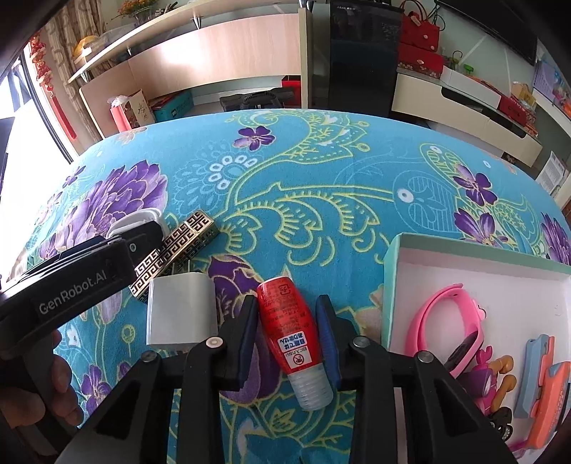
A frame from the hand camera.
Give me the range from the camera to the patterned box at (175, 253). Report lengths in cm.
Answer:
13.6 centimetres.
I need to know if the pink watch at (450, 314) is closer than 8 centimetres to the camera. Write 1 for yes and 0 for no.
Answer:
0
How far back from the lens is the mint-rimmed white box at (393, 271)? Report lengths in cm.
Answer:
10.2 centimetres.
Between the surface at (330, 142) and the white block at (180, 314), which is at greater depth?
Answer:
The surface at (330, 142).
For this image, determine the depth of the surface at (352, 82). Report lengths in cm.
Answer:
80.4 centimetres.
